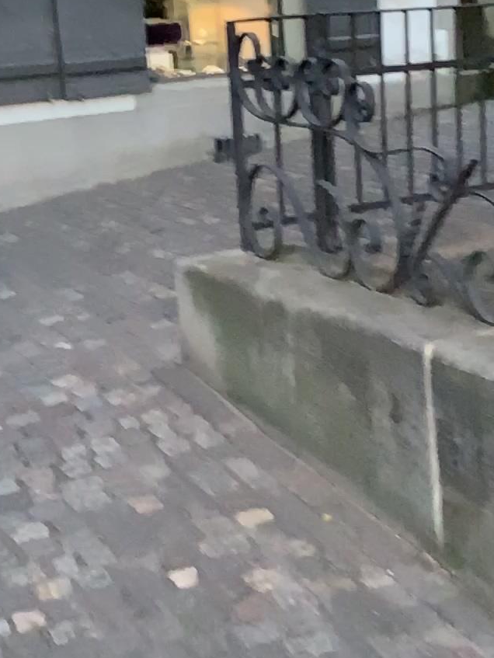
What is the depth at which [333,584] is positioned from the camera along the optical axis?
3.00m

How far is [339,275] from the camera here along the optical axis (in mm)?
3801

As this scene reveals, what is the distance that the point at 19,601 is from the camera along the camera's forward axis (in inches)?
117

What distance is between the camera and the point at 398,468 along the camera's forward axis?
3.15m

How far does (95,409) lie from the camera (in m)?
4.11

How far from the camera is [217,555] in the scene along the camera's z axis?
10.3 feet

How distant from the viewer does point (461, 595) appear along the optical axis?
9.64 ft
